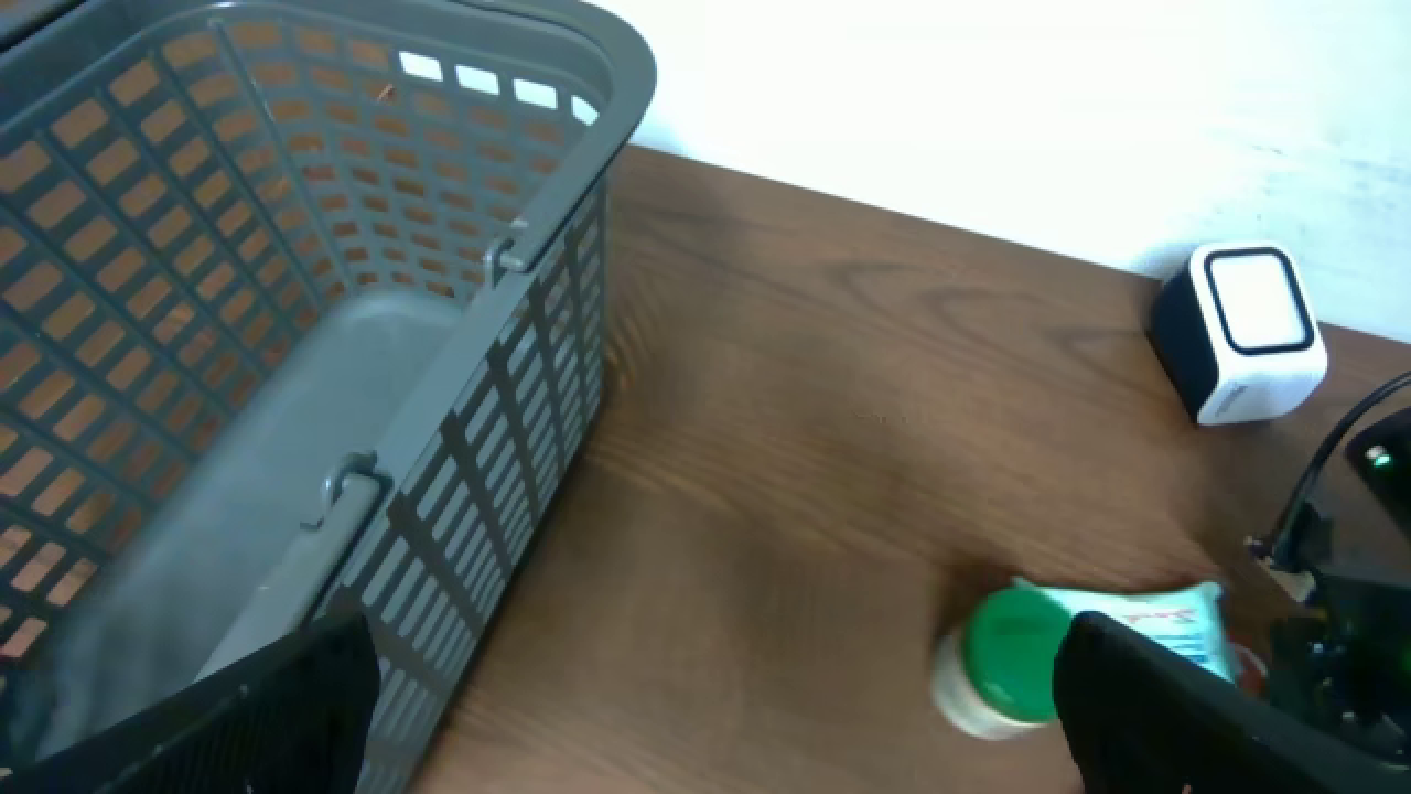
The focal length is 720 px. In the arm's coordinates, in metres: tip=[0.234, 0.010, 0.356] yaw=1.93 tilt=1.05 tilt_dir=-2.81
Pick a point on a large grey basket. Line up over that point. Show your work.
Large grey basket: pixel (510, 265)
Spot straight below the gripper: below the picture
Offset right in the picture ≈ -0.066 m
Offset up in the picture ≈ 0.154 m
Picture right, in the arm's axes = (cos(yaw), sin(yaw)) = (cos(1.93), sin(1.93)) = (-0.352, 0.936)
Picture up, in the arm's axes = (-sin(yaw), cos(yaw)) = (-0.936, -0.352)
Move = offset right × picture right + offset up × picture up = -0.066 × (-0.352, 0.936) + 0.154 × (-0.936, -0.352) = (-0.121, -0.116) m
Target = tip + move = (0.234, 0.010) + (-0.121, -0.116) = (0.113, -0.106) m
Distance to move = √((-0.121)² + (-0.116)²) = 0.168 m
Already lined up (within 0.02 m)? 0.168 ≥ 0.02, so no
